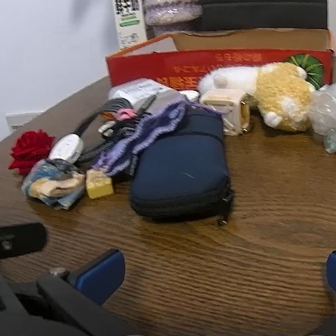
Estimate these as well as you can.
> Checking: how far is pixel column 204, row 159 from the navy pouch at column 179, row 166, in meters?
0.019 m.
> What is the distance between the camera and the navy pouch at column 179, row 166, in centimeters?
21.4 cm.
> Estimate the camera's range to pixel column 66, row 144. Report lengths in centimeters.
31.3 cm.
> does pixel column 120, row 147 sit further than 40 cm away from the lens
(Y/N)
N.
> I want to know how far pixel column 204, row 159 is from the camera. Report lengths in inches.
8.6 in.
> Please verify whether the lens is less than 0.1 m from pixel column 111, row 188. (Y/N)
N.
